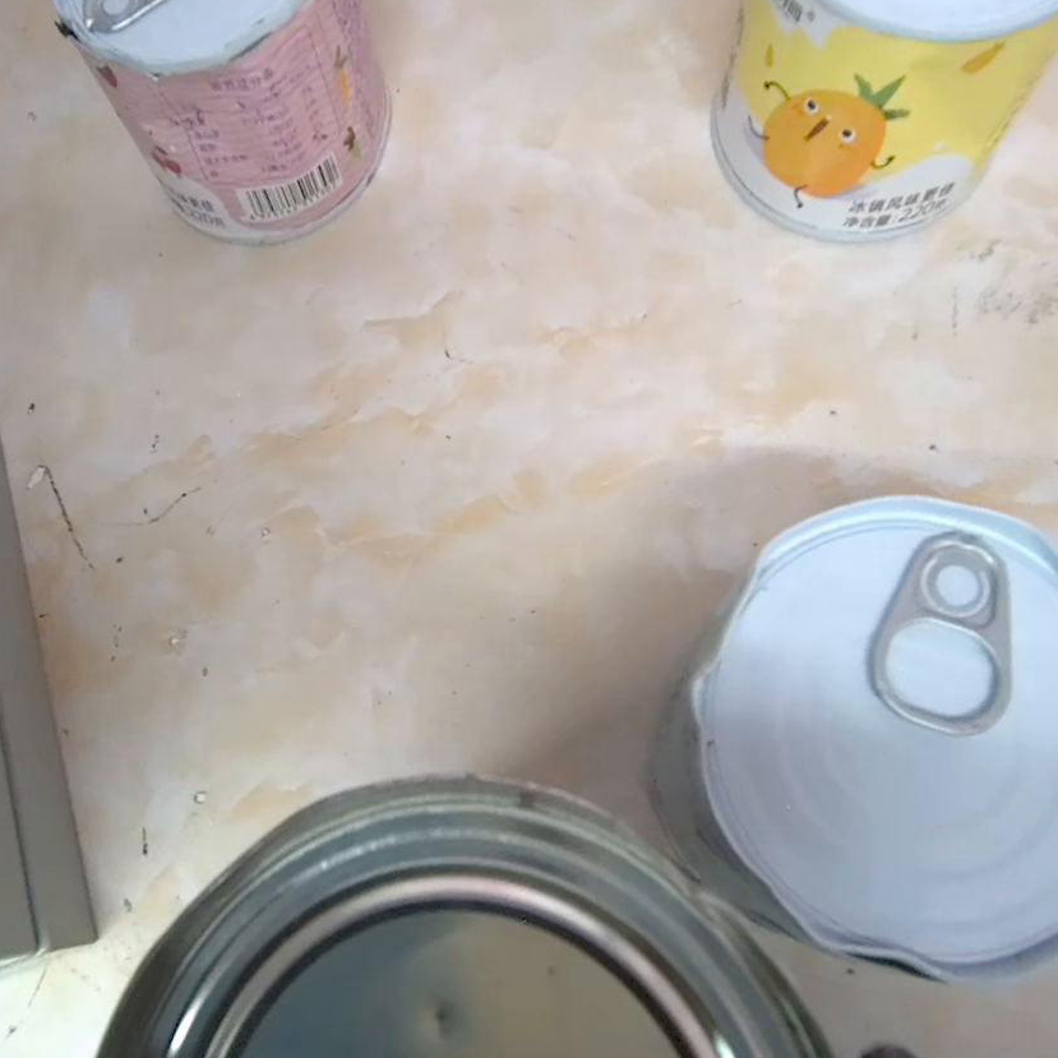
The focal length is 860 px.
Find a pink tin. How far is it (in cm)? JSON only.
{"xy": [232, 70], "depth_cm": 20.4}
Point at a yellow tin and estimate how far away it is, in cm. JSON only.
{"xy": [896, 58], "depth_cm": 17.8}
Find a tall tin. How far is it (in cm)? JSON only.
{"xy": [434, 932], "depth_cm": 8.9}
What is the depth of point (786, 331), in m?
0.225
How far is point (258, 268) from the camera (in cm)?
25.4
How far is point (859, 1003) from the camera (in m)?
0.186
